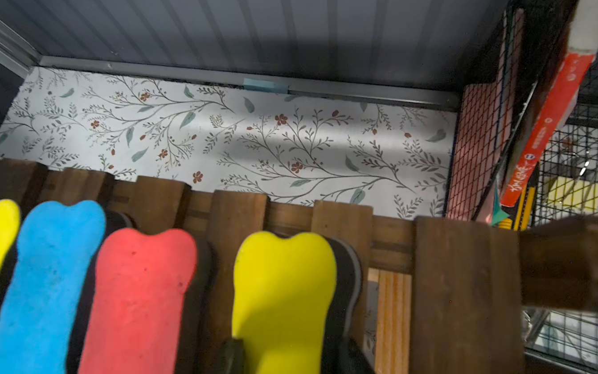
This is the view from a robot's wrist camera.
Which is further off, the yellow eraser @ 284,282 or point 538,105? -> Point 538,105
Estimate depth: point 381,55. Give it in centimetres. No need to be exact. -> About 39 cm
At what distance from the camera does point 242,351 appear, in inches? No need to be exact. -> About 3 in
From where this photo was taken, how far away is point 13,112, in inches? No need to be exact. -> About 21 in
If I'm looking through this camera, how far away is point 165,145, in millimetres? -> About 460 mm
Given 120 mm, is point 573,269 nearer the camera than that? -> Yes
